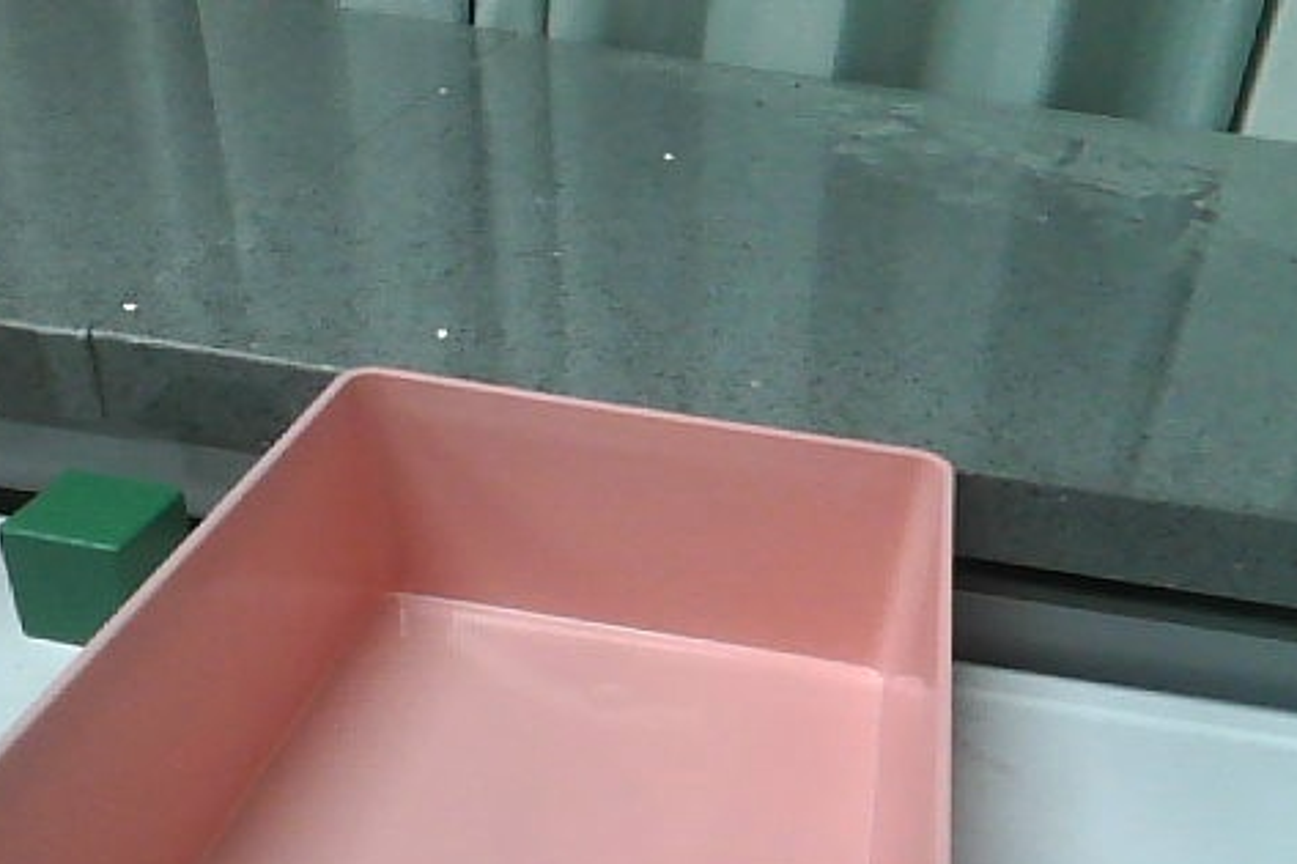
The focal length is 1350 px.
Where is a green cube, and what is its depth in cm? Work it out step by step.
Pixel: (78, 549)
Edge pixels: (18, 608), (144, 482)
Size in pixels = √((144 − 18)² + (608 − 482)²) = 178 px
True size ≈ 6.8 cm
Depth = focal length × true size / size in pixels = 1350 × 6.8 / 178 = 51.6 cm
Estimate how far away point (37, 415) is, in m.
0.57
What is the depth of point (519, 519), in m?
0.55
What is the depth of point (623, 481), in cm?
53.9
